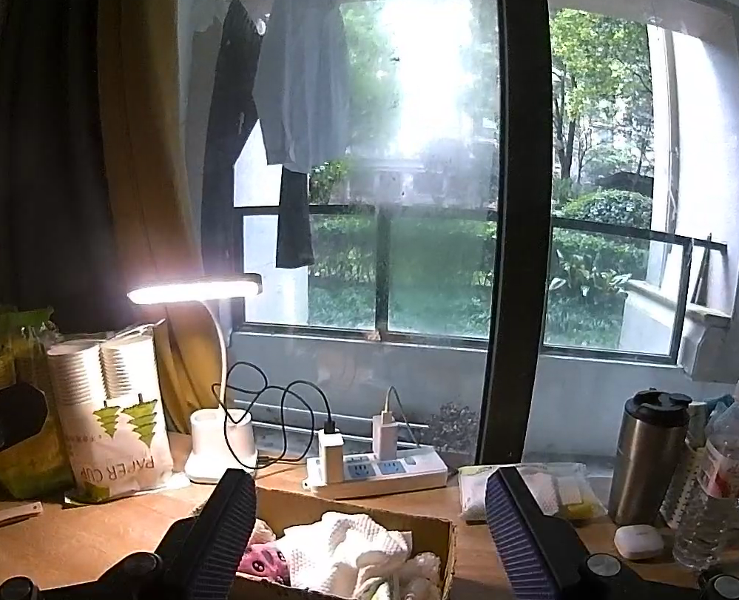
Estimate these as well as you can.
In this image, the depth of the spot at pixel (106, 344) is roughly 50.1 cm.
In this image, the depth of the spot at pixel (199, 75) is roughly 67.0 cm.
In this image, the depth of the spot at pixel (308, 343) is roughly 76.6 cm.
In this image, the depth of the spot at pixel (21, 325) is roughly 45.3 cm.
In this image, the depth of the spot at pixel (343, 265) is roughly 73.9 cm.
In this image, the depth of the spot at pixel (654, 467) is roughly 44.4 cm.
